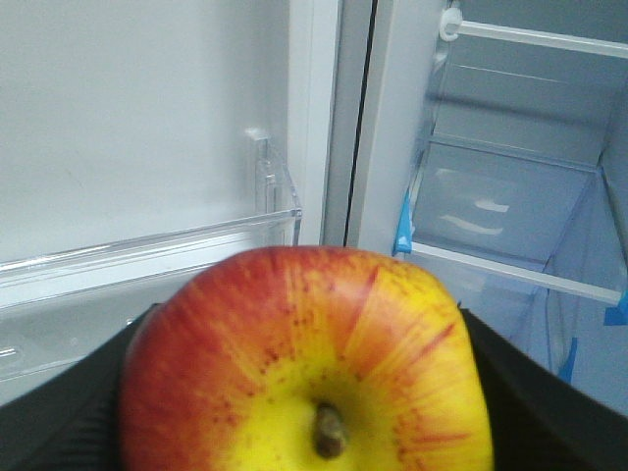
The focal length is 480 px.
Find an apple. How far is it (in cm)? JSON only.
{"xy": [305, 364], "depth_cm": 8.2}
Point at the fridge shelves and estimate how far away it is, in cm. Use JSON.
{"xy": [508, 269], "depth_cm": 64.4}
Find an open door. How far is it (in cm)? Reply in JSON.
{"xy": [148, 129], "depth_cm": 31.2}
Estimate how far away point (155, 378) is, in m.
0.081
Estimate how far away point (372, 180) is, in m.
0.439
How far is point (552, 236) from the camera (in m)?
1.005
